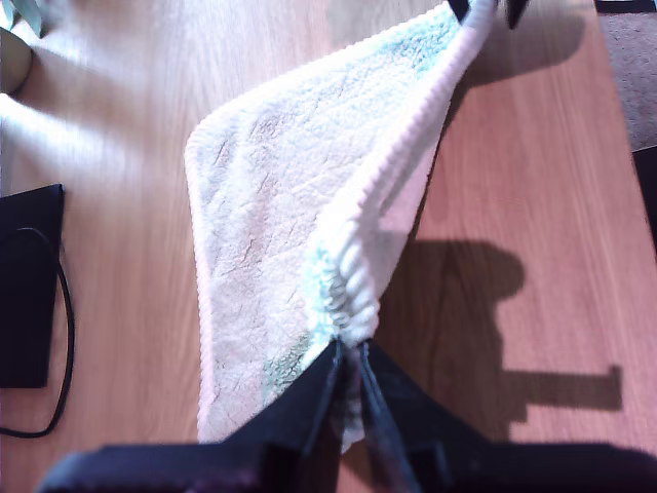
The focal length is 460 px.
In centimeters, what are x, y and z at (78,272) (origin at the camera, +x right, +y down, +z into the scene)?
(-22.2, 1.8, 40.3)

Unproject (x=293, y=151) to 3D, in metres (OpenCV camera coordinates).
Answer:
(-0.030, -0.071, 0.327)

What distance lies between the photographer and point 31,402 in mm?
401

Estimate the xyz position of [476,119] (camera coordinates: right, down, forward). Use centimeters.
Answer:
(8.3, -7.8, 27.4)

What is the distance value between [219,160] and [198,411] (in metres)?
0.182

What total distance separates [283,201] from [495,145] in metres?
0.142

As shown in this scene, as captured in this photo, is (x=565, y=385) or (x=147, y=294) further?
(x=147, y=294)

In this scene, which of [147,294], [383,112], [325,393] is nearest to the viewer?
[325,393]

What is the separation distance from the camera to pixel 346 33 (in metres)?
0.326

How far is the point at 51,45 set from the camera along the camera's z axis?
0.486 meters

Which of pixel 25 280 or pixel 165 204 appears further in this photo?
pixel 25 280

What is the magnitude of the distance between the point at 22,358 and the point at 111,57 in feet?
0.932

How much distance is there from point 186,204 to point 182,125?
69 mm

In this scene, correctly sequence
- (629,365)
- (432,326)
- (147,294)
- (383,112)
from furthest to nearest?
1. (147,294)
2. (383,112)
3. (432,326)
4. (629,365)

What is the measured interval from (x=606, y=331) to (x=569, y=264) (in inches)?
1.44

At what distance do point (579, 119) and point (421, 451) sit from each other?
0.240 meters

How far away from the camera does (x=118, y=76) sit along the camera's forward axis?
0.427 meters

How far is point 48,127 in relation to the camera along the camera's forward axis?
0.461m

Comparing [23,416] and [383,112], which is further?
[23,416]

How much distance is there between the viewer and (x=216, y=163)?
35.5cm

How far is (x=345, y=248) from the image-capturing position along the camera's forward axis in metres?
0.129

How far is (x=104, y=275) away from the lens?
1.275 feet

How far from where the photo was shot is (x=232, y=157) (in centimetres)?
34.8
